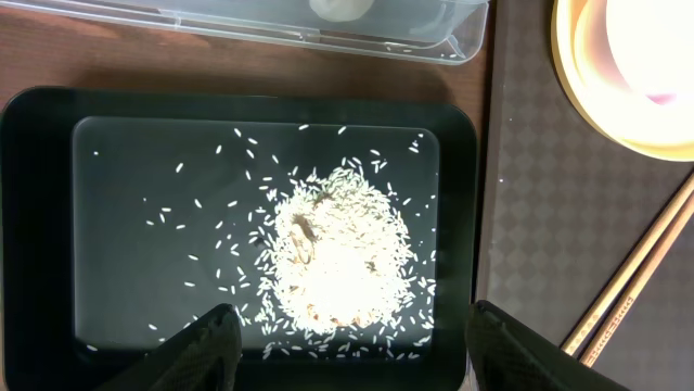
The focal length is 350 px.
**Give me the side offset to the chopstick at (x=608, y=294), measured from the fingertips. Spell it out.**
One hundred ninety-two millimetres to the right

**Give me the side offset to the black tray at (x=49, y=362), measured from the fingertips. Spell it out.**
One hundred eighty-nine millimetres to the left

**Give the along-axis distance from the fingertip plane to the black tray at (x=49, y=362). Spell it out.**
Eighty-one millimetres

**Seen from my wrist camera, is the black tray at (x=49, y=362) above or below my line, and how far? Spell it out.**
One hundred nineteen millimetres down

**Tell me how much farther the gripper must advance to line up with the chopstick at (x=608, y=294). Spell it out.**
One hundred twenty-nine millimetres

